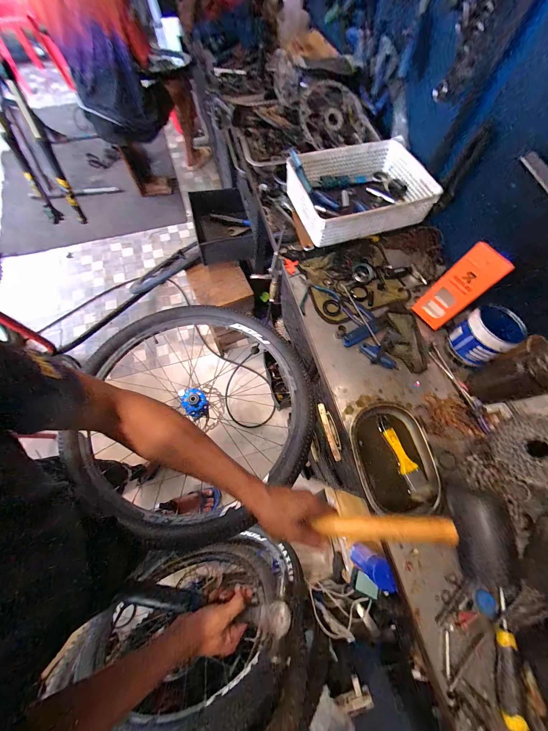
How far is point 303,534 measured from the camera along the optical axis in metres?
0.365

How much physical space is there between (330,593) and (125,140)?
8.845ft

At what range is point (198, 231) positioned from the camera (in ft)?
3.503

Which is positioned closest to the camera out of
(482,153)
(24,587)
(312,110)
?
(24,587)

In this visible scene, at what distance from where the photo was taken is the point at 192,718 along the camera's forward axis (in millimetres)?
574

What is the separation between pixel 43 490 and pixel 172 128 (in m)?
2.345

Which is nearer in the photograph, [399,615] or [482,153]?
[482,153]

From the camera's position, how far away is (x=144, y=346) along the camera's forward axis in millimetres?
1462

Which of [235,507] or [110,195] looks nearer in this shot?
[235,507]

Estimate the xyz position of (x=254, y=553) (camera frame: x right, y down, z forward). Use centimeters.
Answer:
(-7.8, 76.4, 104.6)

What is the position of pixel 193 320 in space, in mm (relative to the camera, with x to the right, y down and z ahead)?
(-264, -148, 844)

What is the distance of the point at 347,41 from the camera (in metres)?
0.690

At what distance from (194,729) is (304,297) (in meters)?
1.010

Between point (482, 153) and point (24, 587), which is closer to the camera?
point (24, 587)

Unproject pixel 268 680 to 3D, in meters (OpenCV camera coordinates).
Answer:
(-0.015, 0.782, 0.639)

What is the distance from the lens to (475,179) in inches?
21.90

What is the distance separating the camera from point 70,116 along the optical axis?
5.702 feet

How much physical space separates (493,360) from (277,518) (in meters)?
0.518

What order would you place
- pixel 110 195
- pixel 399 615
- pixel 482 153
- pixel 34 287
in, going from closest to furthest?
1. pixel 482 153
2. pixel 399 615
3. pixel 34 287
4. pixel 110 195

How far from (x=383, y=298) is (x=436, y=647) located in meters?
0.683

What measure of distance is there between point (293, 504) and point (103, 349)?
68.7 cm

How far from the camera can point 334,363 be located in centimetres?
58.2

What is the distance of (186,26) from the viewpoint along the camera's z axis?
1.529 metres
